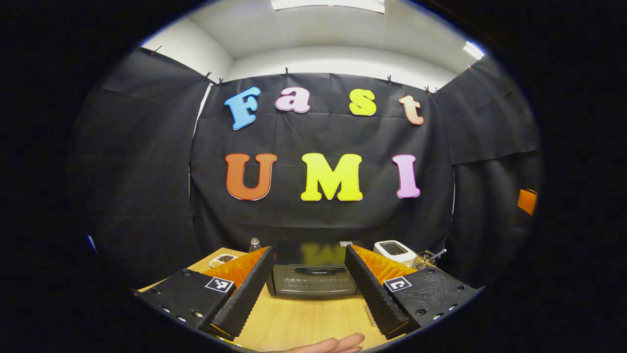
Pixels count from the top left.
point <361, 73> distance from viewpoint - 91.0 centimeters
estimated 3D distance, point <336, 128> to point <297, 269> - 80.9 centimeters
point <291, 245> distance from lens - 49.7 centimeters
